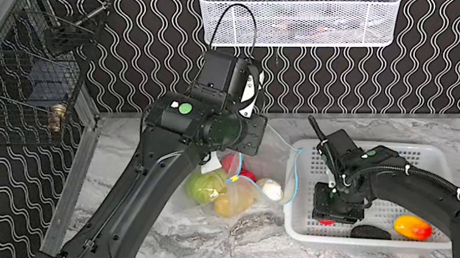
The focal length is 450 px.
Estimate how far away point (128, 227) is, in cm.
47.9
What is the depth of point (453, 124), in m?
1.214
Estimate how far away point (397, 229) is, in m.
0.970
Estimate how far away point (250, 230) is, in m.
1.013
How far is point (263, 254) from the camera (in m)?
0.975
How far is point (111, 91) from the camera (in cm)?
121.0
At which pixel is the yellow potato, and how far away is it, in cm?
(237, 192), 78.6 cm
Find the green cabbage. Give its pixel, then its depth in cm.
(201, 188), 99.6 cm
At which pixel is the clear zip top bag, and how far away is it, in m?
(249, 179), 0.816 m
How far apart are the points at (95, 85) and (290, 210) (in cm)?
65.4
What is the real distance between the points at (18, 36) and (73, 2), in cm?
14.0
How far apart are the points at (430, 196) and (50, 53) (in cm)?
79.5
